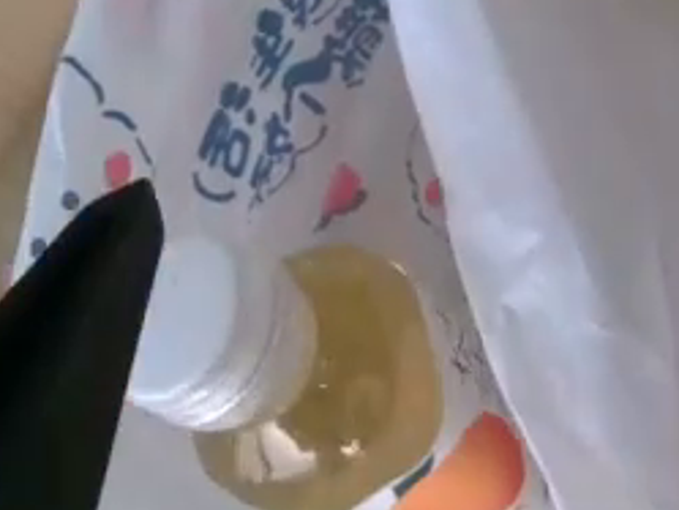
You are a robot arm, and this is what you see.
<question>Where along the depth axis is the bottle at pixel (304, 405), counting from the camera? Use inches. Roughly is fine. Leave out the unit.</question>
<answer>8</answer>
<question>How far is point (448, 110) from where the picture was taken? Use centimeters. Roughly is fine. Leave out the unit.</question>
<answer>19</answer>
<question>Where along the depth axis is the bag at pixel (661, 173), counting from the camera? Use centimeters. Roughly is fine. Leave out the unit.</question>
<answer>20</answer>
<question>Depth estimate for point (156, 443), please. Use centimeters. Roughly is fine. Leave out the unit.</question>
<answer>27</answer>
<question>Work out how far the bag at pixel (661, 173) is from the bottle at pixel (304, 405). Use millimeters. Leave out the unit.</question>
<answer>98</answer>
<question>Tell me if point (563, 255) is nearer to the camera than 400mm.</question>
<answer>yes</answer>
